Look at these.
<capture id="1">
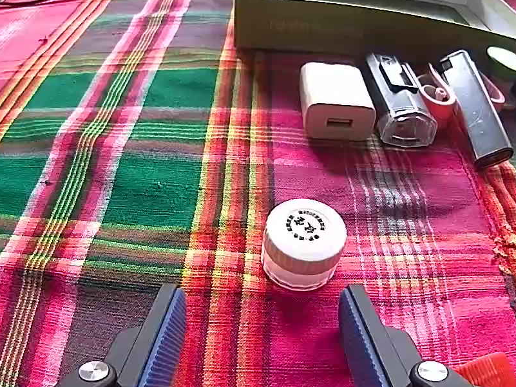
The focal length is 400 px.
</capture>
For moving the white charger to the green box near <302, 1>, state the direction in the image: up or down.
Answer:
up
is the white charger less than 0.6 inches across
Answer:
no
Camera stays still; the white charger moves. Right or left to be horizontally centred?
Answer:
left
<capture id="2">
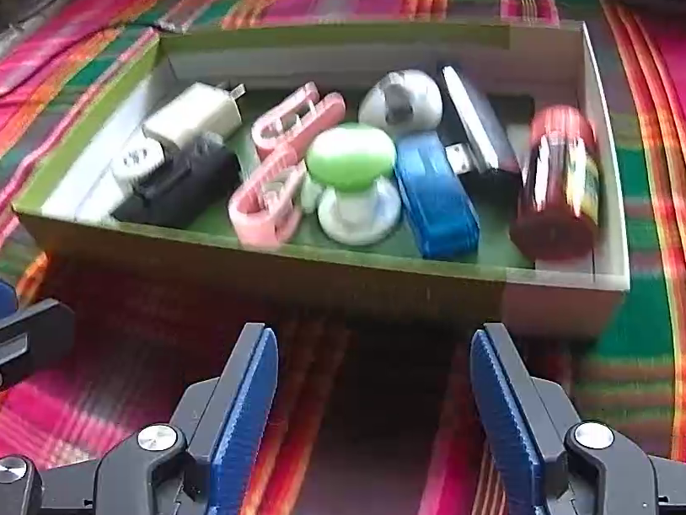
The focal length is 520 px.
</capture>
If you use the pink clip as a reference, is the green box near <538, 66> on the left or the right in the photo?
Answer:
right
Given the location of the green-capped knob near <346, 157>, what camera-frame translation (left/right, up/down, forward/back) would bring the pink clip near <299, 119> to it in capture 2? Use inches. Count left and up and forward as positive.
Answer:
[-0.9, -0.9, -1.9]
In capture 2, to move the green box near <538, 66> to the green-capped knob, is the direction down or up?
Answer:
down
